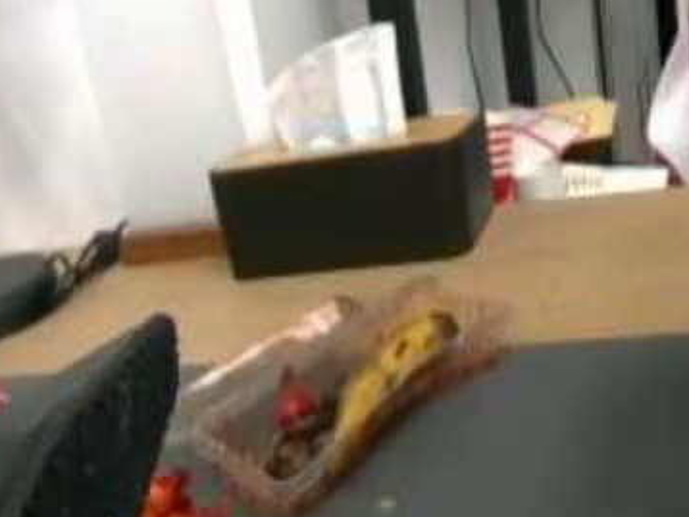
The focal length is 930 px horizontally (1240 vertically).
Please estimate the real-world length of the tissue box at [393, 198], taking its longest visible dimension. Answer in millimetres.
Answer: About 237 mm, I think.
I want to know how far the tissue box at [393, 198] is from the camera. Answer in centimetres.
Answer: Its depth is about 77.6 cm.
